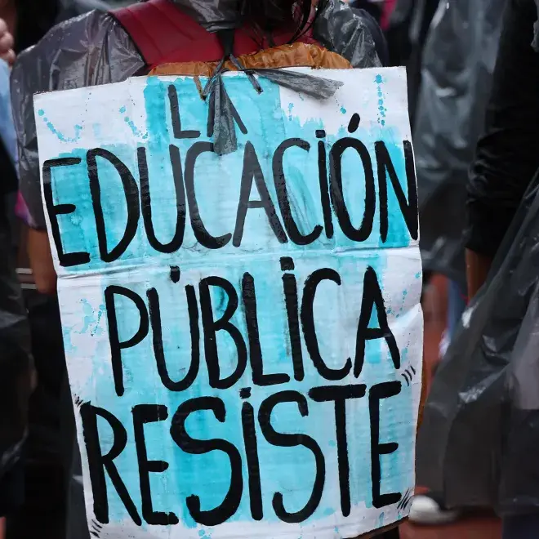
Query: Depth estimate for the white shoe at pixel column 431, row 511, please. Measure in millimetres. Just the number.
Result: 3682
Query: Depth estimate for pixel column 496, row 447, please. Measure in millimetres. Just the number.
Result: 2524
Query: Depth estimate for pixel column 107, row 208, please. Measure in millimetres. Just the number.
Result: 2097
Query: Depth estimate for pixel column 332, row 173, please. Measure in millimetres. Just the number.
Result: 2121
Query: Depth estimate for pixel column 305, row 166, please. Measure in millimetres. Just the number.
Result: 2111
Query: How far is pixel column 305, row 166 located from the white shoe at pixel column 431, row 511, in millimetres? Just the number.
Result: 1835
